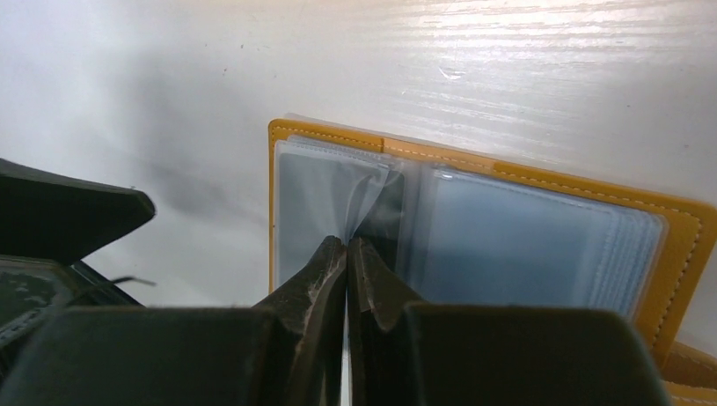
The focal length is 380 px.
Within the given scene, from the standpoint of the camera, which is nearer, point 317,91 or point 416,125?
point 416,125

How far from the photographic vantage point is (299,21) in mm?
161

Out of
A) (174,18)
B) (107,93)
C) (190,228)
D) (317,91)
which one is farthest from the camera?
(107,93)

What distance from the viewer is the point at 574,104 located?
112 millimetres

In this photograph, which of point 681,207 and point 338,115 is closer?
point 681,207

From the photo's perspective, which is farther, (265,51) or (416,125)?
(265,51)

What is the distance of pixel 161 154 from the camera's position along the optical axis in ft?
0.808

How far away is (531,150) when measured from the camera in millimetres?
122

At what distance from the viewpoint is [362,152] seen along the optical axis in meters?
0.154

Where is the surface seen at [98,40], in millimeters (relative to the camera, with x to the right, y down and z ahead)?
(-182, -113, 259)

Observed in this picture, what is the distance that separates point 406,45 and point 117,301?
1.122ft

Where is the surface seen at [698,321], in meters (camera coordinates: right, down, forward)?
(0.095, 0.033, 0.107)

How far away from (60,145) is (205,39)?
0.246 metres

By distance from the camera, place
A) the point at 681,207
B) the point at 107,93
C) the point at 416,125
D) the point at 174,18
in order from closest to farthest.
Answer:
the point at 681,207 < the point at 416,125 < the point at 174,18 < the point at 107,93

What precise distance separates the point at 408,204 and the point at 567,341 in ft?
0.374

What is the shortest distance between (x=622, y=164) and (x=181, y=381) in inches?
4.83

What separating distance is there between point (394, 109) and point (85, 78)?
0.268 m

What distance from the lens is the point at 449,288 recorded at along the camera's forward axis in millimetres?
143

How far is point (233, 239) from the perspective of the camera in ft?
0.732

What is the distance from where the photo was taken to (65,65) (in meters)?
0.298

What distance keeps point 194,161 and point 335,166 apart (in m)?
0.113

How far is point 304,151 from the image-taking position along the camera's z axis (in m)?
0.167

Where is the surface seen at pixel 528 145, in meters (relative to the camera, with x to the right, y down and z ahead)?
(0.055, -0.018, 0.122)
